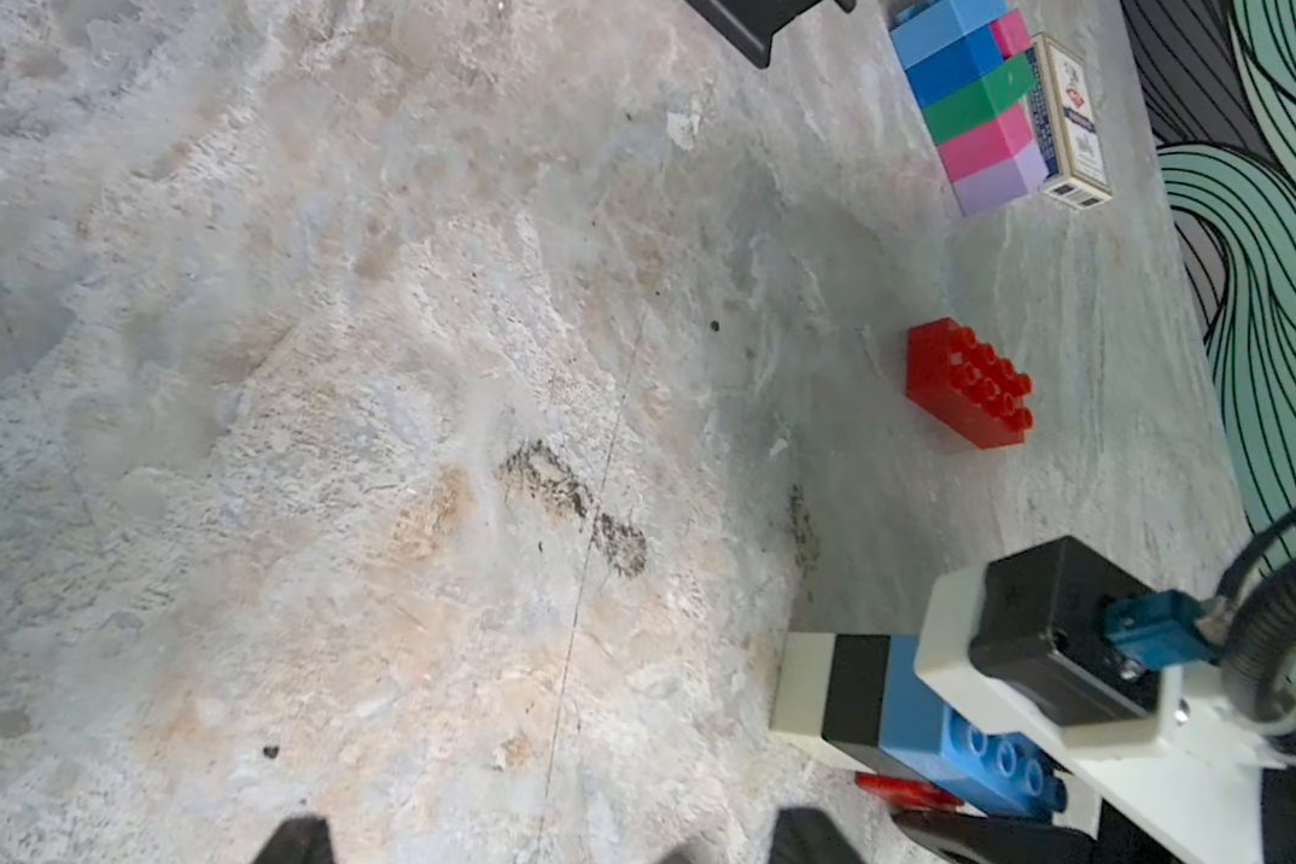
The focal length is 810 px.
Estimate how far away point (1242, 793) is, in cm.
20.0
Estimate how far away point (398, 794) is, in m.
0.186
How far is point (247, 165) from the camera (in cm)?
19.4
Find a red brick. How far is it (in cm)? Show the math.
Location: (970, 381)
Edge pixels: (941, 423), (993, 348)
Span in pixels = sqrt((993 - 941)^2 + (423 - 348)^2) = 91 px
Real span: about 3.8 cm
Depth = focal length * real span / span in pixels = 810 * 3.8 / 91 = 33.8 cm
